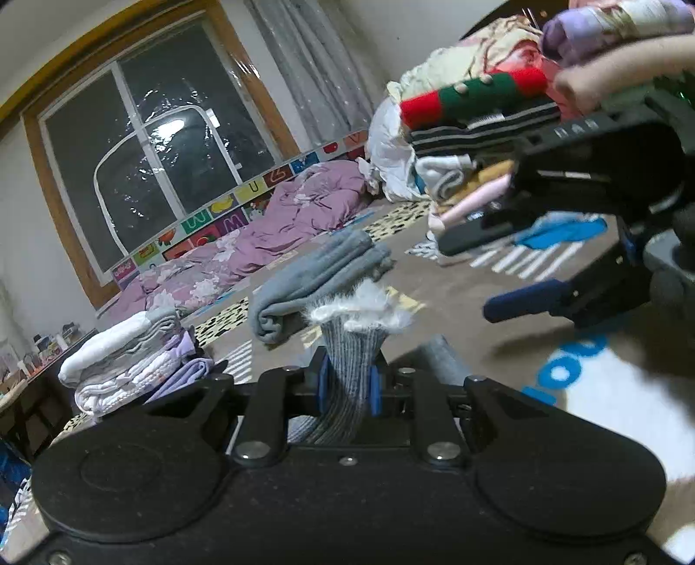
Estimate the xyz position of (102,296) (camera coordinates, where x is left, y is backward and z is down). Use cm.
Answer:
(142.5, -147.8, 9.5)

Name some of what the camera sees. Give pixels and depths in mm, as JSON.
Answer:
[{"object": "beige printed mat", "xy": [500, 348], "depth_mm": 220}, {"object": "folded grey trousers", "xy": [313, 278], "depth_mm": 471}, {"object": "fluffy white cuff", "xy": [356, 315], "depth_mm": 134}]

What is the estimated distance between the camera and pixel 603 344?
0.525 feet

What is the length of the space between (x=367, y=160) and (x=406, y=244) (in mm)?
999

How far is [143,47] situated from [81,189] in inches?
38.99

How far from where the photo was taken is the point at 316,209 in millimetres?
1412

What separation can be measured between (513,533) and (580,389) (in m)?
0.156

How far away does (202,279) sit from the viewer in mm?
1320

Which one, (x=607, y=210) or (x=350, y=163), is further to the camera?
(x=350, y=163)

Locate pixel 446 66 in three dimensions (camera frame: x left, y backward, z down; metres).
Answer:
(-0.236, -0.634, -0.516)

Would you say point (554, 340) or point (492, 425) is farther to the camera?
point (554, 340)

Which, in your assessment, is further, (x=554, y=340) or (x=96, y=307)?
(x=96, y=307)

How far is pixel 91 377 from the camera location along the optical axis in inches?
14.97

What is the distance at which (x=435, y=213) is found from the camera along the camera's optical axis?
15.26 inches

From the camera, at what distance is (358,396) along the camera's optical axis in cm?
12.5

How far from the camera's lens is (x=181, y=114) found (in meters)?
1.479

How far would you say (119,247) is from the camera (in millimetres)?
1457
